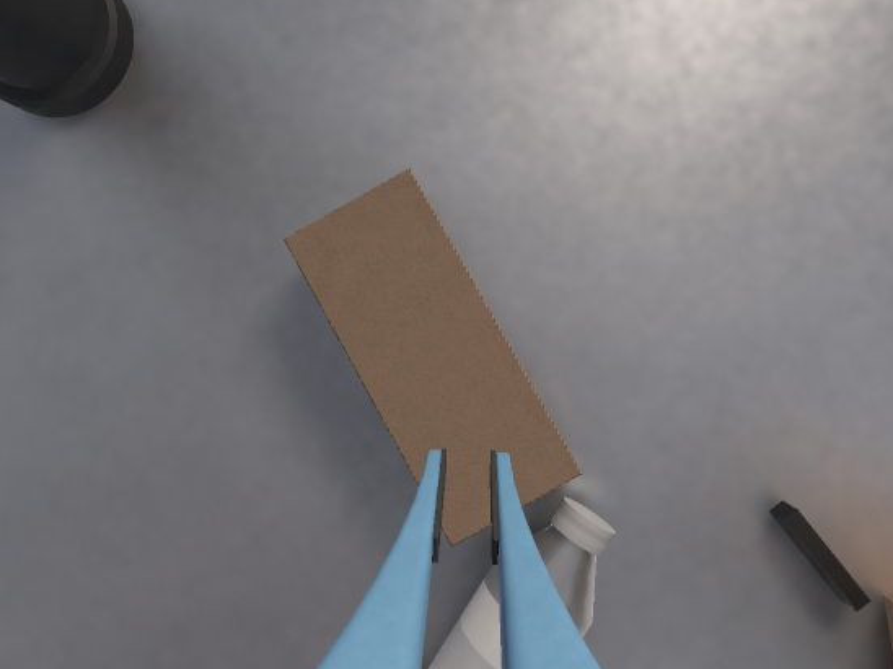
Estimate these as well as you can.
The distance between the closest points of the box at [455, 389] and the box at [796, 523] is 112 mm.
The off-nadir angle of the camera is 4°.
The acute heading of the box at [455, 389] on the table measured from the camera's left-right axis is 61°.
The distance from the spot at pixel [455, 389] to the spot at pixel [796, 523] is 190 mm.
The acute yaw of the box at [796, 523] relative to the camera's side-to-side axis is 52°.
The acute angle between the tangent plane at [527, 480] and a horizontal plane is 0°.
